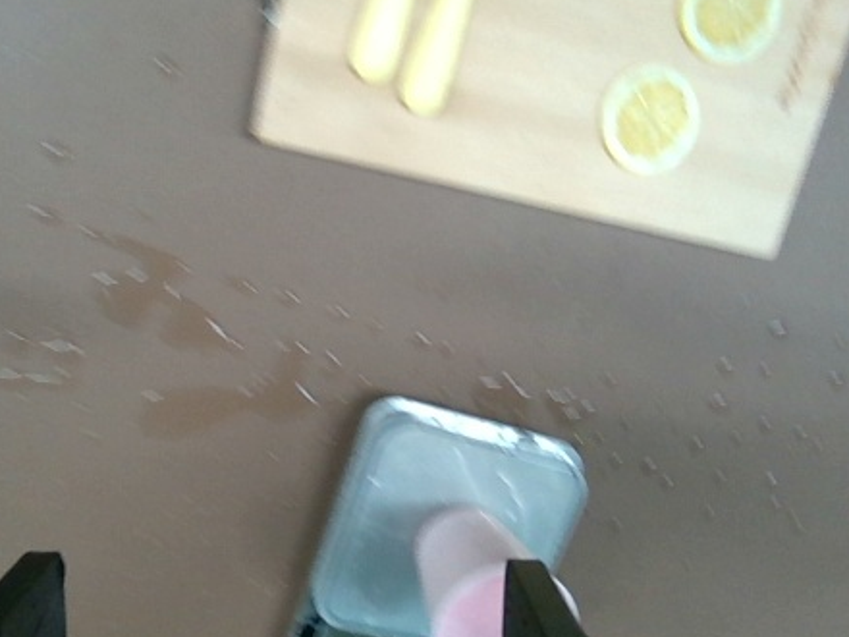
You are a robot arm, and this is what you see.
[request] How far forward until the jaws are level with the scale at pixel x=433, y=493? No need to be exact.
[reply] 11 inches
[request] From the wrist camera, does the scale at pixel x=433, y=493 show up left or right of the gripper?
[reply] right
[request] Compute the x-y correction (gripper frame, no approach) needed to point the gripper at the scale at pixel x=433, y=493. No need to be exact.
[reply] right by 3 inches, down by 3 inches
